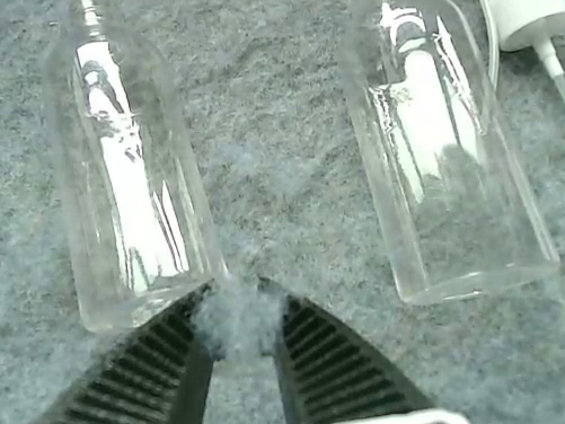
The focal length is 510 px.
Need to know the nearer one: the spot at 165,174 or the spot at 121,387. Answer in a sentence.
Looking at the spot at 165,174 and the spot at 121,387, what sits nearer the lens is the spot at 121,387.
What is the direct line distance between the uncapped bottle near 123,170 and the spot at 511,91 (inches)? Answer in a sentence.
Measured in 3D, the distance from the uncapped bottle near 123,170 to the spot at 511,91 is 5.4 inches.
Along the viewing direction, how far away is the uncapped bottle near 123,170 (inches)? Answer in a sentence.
The uncapped bottle near 123,170 is at a depth of 5.7 inches.
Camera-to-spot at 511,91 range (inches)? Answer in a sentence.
The spot at 511,91 has a depth from the camera of 7.3 inches.
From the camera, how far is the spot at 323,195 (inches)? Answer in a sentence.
The spot at 323,195 has a depth from the camera of 6.9 inches.
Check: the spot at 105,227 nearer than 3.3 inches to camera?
no
